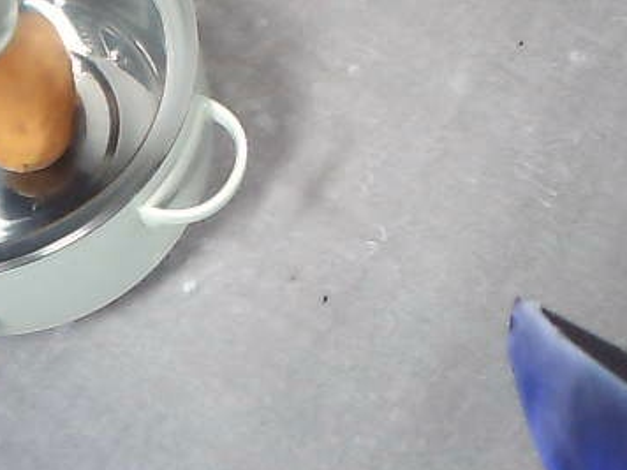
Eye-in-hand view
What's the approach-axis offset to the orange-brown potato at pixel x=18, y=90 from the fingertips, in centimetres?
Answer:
30.5 centimetres from the fingertips.
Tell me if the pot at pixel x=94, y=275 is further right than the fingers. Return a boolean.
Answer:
false
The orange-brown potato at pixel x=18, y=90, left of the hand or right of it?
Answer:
For the orange-brown potato at pixel x=18, y=90, it's left.
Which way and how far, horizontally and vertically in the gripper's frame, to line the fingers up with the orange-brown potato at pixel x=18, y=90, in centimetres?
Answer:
Go 12.4 centimetres left and 4.7 centimetres down.
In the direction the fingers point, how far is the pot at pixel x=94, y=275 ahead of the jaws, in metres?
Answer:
Looks like 0.256 metres.
